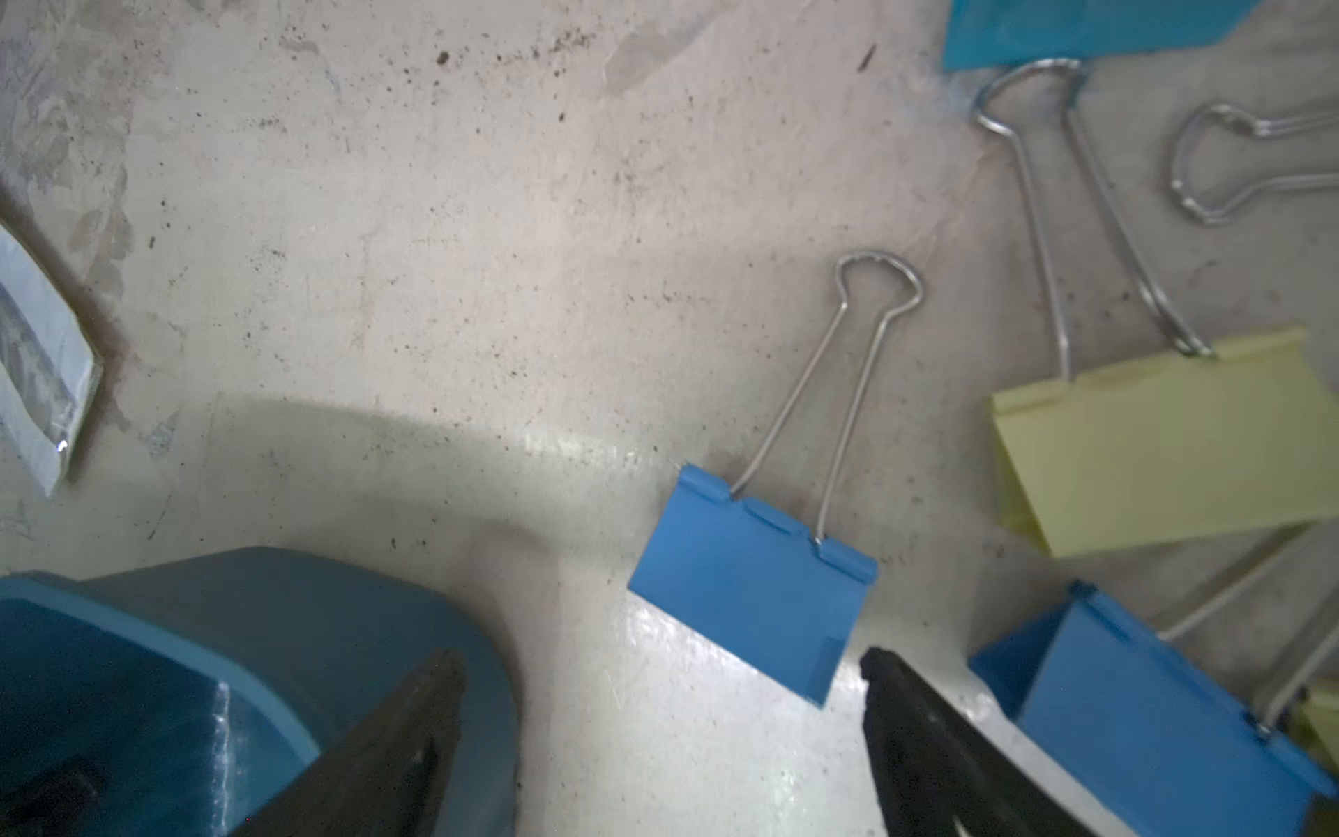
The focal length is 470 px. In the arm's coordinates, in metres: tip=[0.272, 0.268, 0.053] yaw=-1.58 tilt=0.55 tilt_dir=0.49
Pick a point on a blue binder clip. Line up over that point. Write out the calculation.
Blue binder clip: at (764, 585)
Where the gripper would land: (686, 642)
Error right in the picture ≈ 0.018 m
Error up in the picture ≈ 0.013 m
Picture right, in the arm's axes = (cos(yaw), sin(yaw)) = (cos(-1.58), sin(-1.58)) = (-0.009, -1.000)
Picture up, in the arm's axes = (-sin(yaw), cos(yaw)) = (1.000, -0.009)
Move = error right × picture right + error up × picture up = 0.018 × (-0.009, -1.000) + 0.013 × (1.000, -0.009) = (0.013, -0.018) m
Target = tip + move = (0.272, 0.268) + (0.013, -0.018) = (0.285, 0.250) m
Distance to move = √(0.013² + (-0.018)²) = 0.022 m
Lined up before moving (within 0.02 m)? 0.022 ≥ 0.02, so no
